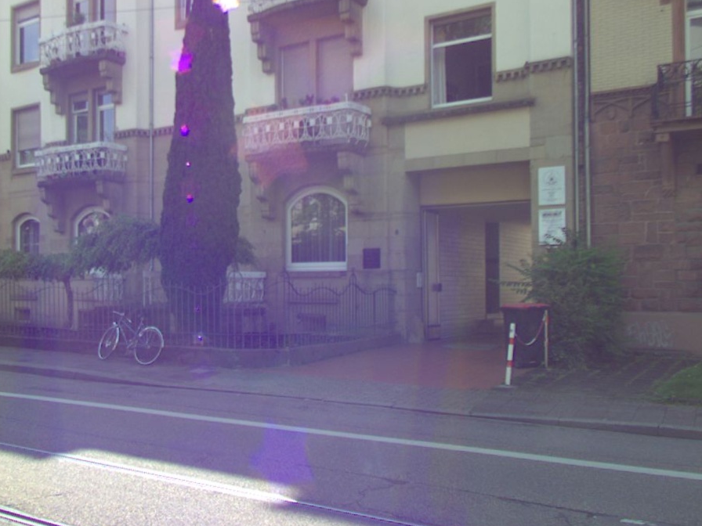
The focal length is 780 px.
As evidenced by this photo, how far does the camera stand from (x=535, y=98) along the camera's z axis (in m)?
17.3

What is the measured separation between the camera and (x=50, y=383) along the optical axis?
12.3 meters

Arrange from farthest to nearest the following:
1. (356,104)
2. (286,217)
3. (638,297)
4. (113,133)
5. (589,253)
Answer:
(113,133) → (286,217) → (356,104) → (638,297) → (589,253)

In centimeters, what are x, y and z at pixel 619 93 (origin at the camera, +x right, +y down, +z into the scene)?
(509, -324, 1675)

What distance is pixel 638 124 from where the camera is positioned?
16.6 meters

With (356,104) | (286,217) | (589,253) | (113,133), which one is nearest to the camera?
(589,253)

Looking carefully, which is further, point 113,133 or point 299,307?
point 113,133

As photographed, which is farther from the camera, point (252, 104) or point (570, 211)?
point (252, 104)

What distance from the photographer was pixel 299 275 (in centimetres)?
1936

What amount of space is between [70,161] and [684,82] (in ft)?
49.6

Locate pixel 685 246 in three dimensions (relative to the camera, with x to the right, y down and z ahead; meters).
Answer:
(6.08, -0.31, 16.29)

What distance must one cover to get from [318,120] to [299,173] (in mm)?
1309

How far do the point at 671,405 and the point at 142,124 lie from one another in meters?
16.3

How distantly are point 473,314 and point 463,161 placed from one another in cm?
596

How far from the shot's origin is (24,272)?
18.2 meters

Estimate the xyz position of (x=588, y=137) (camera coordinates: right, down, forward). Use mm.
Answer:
(4594, -2447, 16972)

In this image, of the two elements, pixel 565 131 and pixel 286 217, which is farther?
pixel 286 217

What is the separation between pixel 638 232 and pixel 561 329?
364 cm

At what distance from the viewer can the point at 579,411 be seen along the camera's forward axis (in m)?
10.4

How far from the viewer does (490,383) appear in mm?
12311

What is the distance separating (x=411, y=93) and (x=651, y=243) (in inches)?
233

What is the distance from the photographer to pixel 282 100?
18439 mm

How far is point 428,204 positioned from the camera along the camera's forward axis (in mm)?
19147
